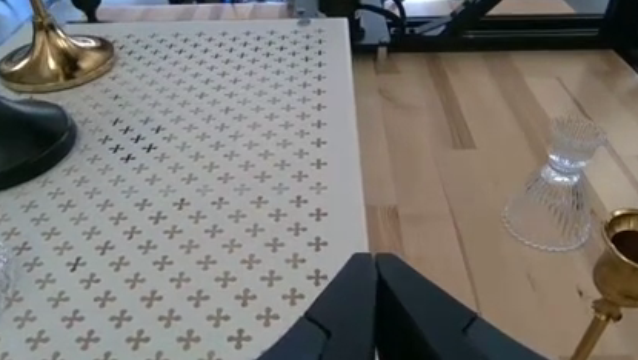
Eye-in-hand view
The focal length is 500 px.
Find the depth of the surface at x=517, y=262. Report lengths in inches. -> Roughly 15.2 in from the viewpoint.
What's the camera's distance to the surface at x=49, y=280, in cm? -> Looks like 18.4 cm.
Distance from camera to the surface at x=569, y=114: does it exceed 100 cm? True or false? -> false
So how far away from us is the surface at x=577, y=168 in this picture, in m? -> Around 0.368 m.
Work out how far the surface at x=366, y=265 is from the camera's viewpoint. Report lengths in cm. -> It's roughly 9.7 cm from the lens.
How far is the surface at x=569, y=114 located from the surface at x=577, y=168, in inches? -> About 8.2 in.
